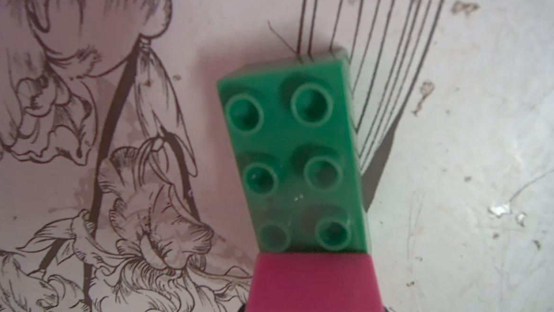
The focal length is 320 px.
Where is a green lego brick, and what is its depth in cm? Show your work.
Position in the image: (287, 103)
Edge pixels: (238, 166), (356, 151)
Size in the image = √((356 - 238)² + (166 - 151)²) = 119 px
True size ≈ 3.0 cm
Depth = focal length · true size / size in the image = 320 · 3.0 / 119 = 8.1 cm
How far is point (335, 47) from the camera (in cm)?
8.8
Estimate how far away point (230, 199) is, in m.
0.11
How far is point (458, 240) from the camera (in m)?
0.10
